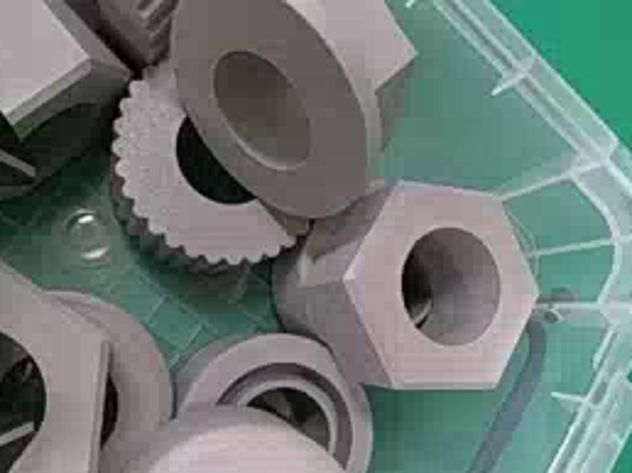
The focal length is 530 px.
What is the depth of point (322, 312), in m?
0.243
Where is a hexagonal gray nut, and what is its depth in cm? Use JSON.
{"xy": [385, 261], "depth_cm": 21.5}
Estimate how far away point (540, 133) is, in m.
0.212
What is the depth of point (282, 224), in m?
0.254
